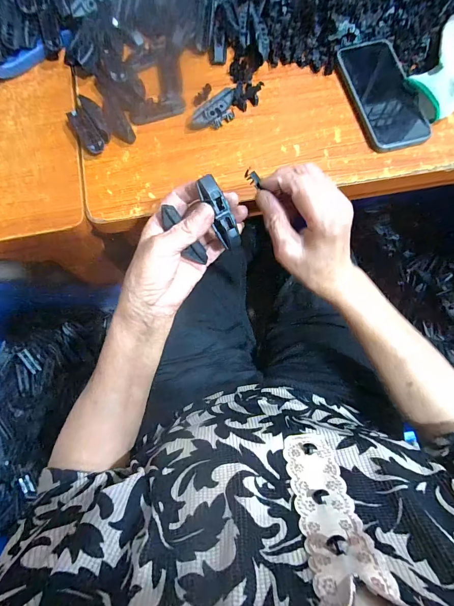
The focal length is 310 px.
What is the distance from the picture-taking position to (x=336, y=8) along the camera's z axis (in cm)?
43.5

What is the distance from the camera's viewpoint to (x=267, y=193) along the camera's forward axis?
290 mm

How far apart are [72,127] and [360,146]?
376 millimetres

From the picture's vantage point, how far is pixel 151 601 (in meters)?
0.160

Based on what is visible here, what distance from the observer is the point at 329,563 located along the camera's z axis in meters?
0.173

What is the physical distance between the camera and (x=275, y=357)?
45.2cm

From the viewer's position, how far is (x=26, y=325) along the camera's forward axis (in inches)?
29.85

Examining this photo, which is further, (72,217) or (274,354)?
(274,354)

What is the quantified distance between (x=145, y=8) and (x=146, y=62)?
0.074 metres

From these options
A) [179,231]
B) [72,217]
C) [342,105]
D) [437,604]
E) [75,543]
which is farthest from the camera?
[342,105]

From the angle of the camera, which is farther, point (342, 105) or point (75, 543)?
point (342, 105)

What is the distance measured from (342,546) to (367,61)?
55.6 cm

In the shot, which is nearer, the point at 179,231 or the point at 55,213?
the point at 179,231

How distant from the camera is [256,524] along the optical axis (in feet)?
0.647

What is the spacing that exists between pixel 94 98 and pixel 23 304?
1.811ft

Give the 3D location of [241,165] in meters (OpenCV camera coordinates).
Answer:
(0.018, -0.175, 0.401)

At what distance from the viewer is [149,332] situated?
1.049ft

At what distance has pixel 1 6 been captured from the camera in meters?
0.411

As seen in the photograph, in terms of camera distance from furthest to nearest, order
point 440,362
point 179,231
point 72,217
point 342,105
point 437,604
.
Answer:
1. point 342,105
2. point 72,217
3. point 440,362
4. point 179,231
5. point 437,604

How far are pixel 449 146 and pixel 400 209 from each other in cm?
41.0

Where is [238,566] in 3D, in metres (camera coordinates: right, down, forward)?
(0.006, 0.143, 0.171)

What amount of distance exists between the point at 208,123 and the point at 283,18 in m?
0.205

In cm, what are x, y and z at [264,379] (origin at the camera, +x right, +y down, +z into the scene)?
(5.2, 10.6, 43.9)
